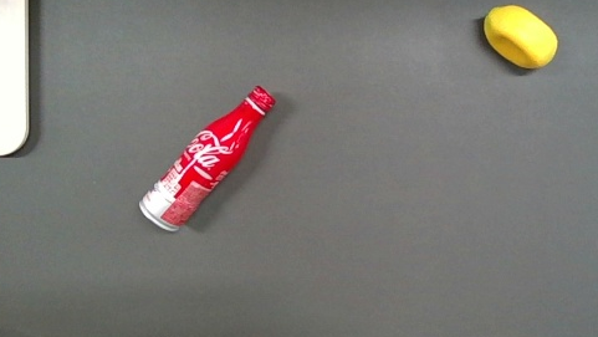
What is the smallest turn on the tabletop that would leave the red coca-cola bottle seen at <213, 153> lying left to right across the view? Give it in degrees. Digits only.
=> 48
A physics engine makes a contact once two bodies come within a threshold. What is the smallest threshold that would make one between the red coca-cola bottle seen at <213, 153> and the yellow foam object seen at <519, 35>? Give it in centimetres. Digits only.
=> 23.9
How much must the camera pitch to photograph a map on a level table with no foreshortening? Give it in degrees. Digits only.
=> 6
